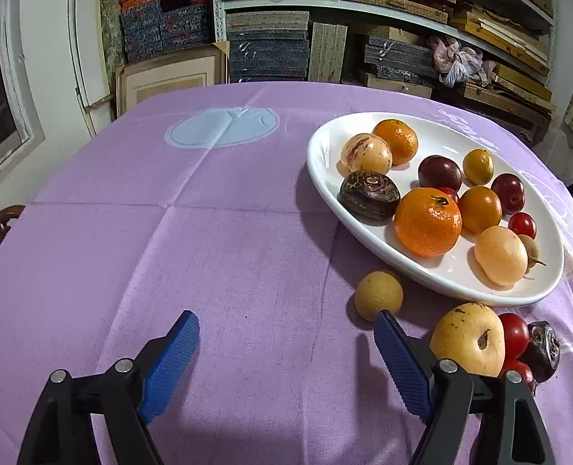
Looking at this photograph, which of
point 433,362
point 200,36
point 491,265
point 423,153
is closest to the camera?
point 433,362

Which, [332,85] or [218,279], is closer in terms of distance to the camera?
[218,279]

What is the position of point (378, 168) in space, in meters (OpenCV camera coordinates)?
(0.075, -0.053, 0.195)

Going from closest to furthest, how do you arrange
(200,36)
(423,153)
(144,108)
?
(423,153), (144,108), (200,36)

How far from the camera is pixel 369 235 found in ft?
0.426

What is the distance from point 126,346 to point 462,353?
0.175m

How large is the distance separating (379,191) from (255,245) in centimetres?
9.2

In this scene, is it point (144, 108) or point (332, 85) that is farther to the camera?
point (332, 85)

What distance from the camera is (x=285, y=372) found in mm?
114

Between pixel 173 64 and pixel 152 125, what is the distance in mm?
955

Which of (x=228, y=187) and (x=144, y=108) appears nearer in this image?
(x=228, y=187)

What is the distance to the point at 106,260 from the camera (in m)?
0.161

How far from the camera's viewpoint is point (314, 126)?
12.52 inches

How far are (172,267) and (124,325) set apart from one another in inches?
2.00

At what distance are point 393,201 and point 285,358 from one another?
12.1 cm

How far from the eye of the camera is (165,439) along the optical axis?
0.084m

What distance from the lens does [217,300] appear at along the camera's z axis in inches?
5.61

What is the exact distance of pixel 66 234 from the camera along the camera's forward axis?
0.180 meters

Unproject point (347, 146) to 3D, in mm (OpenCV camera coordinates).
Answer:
(51, -72, 203)

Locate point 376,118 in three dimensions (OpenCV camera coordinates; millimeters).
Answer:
(102, -132, 261)

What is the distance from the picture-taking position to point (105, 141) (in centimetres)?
33.1

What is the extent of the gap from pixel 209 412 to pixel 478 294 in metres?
0.145

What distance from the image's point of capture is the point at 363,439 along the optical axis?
0.088 meters
